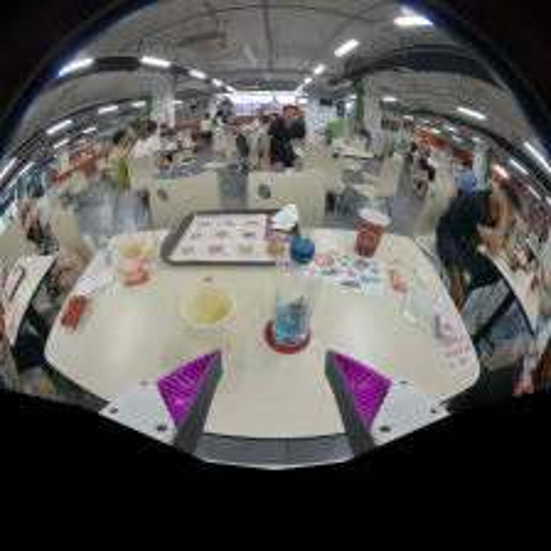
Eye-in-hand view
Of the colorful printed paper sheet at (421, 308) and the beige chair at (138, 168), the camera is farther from the beige chair.
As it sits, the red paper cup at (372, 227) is 4.9 inches tall.
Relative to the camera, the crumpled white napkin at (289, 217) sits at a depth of 27.0 inches.
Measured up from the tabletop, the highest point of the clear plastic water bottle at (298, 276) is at 8.6 inches.
